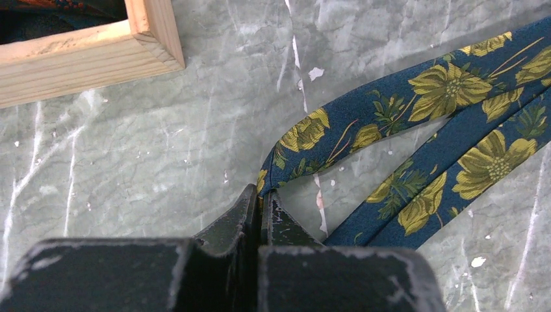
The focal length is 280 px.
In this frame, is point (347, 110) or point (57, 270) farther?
point (347, 110)

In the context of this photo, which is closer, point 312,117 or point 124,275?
point 124,275

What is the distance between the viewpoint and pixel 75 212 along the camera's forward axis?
15.0 centimetres

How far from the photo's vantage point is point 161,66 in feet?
0.452

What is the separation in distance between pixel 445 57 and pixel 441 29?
1.9 cm

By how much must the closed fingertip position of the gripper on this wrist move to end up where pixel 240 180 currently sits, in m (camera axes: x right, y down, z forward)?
(-0.013, -0.005, 0.004)

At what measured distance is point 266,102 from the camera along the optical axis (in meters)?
0.152

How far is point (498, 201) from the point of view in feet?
0.521

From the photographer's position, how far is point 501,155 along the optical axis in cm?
15.2

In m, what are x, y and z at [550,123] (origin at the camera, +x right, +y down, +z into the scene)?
(0.150, -0.018, 0.151)

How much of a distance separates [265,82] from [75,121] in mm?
104

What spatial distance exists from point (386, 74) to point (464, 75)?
0.040 m

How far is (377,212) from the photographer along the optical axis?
0.153 meters

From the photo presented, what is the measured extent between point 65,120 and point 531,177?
26.1cm

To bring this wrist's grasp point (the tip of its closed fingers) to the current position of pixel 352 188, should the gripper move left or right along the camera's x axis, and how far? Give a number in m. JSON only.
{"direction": "right", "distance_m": 0.049}

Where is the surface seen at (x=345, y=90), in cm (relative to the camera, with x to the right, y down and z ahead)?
(3.9, -3.7, 15.4)

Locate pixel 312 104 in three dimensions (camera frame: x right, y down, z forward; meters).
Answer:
(0.021, -0.029, 0.153)

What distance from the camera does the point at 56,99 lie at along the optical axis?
0.148 meters

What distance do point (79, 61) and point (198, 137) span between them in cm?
6.1

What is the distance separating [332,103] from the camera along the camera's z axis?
14.4cm

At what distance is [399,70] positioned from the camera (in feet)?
0.506

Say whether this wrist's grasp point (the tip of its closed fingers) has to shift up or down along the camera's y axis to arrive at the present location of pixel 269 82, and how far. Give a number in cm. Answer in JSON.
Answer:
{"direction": "up", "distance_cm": 5.8}

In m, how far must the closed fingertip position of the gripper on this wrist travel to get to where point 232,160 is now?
0.023

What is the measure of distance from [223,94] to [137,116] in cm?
4.8
